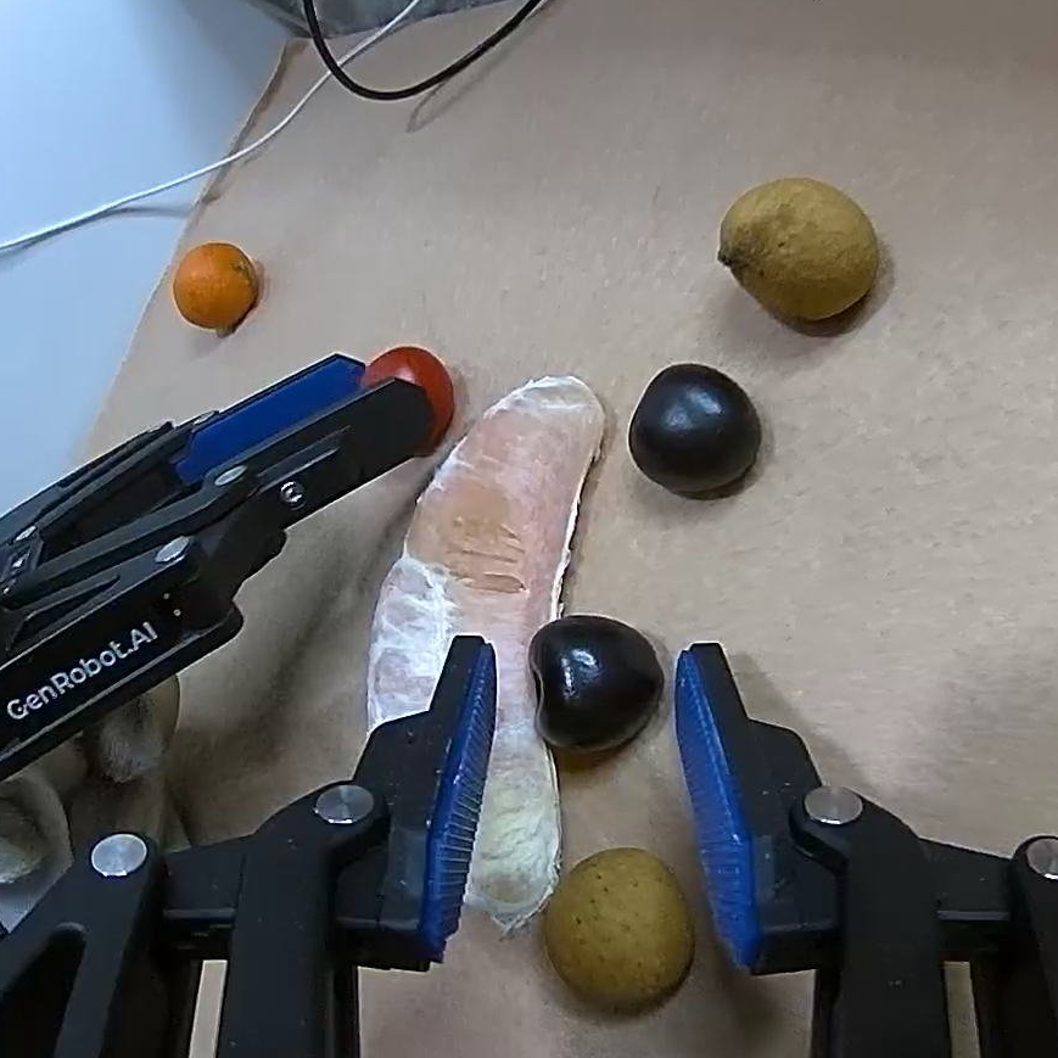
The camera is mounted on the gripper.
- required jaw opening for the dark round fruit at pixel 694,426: 0.023 metres
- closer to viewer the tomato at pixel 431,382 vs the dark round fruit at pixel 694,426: The dark round fruit
